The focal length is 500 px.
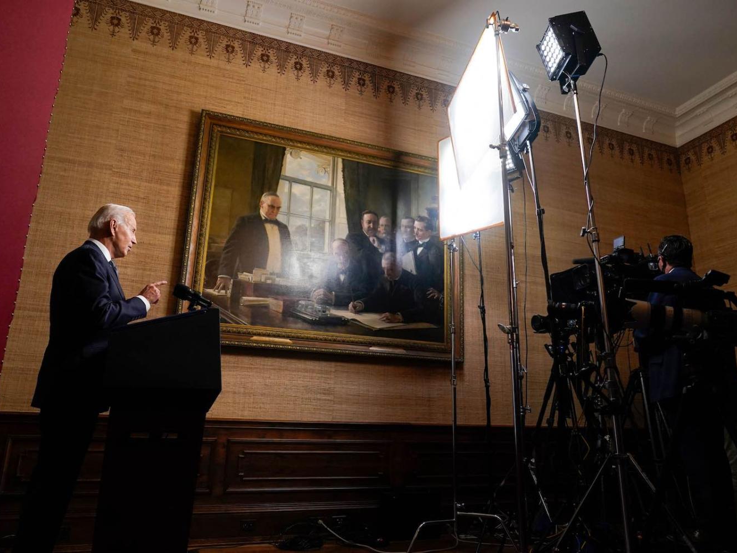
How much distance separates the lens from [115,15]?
3472mm

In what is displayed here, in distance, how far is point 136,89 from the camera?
11.1 feet

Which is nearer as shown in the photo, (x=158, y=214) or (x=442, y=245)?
(x=158, y=214)

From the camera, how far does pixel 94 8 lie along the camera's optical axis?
3427 mm

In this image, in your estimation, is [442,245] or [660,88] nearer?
[442,245]

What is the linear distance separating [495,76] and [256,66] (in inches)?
90.0

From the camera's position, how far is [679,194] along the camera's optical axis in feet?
16.4

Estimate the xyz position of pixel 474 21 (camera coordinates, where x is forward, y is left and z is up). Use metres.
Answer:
(4.01, -0.86, 2.07)

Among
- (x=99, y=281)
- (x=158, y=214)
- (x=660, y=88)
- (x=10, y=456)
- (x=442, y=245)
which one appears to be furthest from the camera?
(x=660, y=88)

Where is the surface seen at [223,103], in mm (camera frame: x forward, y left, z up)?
(3582, 1033, 1230)

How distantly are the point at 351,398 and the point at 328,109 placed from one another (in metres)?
2.18

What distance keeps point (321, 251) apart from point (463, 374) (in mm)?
1374

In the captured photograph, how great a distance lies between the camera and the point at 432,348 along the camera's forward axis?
3.58 m

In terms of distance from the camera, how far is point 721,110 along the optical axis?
4743mm

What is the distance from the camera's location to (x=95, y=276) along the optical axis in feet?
6.27

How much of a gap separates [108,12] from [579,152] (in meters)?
3.95

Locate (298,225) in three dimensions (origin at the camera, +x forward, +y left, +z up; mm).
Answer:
(3526, 492, 356)

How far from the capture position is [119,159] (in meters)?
3.26

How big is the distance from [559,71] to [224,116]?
222cm

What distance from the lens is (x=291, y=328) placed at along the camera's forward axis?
3.31 m

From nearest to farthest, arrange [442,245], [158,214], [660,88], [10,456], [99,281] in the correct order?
[99,281] → [10,456] → [158,214] → [442,245] → [660,88]

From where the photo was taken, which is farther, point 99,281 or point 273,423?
point 273,423

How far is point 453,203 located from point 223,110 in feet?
5.78
